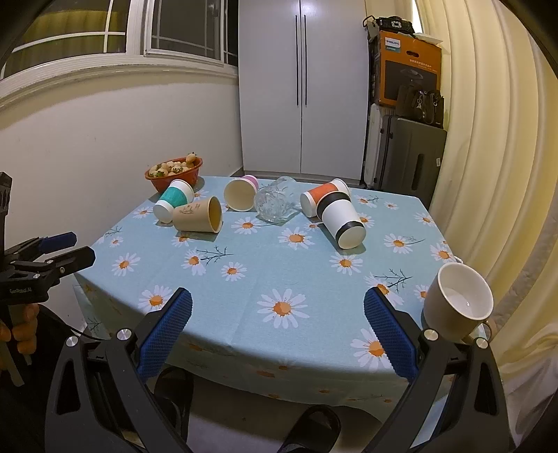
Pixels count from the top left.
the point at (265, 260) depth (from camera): 13.7 in.
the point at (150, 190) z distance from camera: 34.5 in.
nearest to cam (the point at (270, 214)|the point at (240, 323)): The point at (240, 323).
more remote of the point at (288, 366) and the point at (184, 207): The point at (184, 207).
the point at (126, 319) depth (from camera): 11.4 in.
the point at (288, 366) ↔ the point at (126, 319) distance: 11.5 in.
